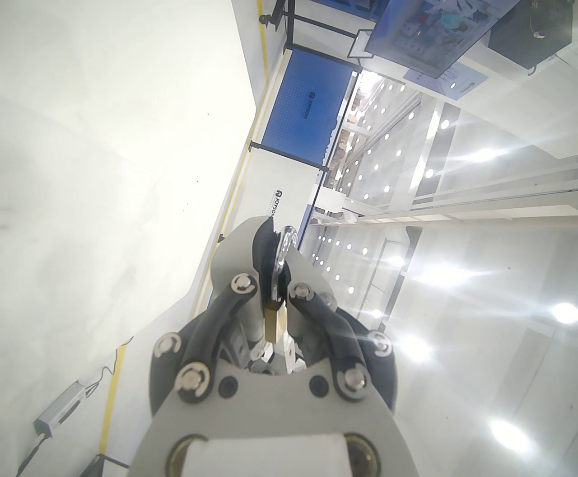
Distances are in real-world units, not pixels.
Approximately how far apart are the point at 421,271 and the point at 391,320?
1.167 meters

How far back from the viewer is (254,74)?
228.8 cm

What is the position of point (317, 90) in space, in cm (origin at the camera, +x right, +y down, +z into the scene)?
(51.2, -207.8, 297.9)

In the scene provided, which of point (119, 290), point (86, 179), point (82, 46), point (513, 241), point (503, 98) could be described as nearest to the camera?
point (82, 46)

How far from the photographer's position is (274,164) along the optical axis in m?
3.091

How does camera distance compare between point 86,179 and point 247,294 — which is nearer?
point 247,294

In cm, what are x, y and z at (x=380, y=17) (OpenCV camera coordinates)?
(85.2, -188.1, 168.9)

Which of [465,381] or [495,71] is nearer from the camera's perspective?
[495,71]

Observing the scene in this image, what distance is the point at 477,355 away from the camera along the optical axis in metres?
2.503

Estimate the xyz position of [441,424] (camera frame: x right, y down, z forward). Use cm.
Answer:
(217.3, 252.6, 267.9)

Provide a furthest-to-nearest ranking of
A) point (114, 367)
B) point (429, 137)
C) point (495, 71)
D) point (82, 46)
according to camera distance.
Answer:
1. point (429, 137)
2. point (495, 71)
3. point (114, 367)
4. point (82, 46)

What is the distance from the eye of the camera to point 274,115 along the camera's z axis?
3036mm

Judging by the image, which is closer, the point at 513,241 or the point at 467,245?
the point at 513,241

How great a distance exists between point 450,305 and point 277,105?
3832mm

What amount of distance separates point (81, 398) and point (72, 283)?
155.8 centimetres

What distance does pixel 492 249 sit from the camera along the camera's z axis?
2.694 meters

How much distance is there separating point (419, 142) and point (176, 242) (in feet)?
17.417

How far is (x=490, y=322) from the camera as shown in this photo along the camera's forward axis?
2453 mm

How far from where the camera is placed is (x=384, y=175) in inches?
221.67

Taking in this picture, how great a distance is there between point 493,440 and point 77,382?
12.574 ft

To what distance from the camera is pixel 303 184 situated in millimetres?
3085

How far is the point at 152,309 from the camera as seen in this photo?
1.489 ft

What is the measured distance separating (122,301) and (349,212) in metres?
6.220
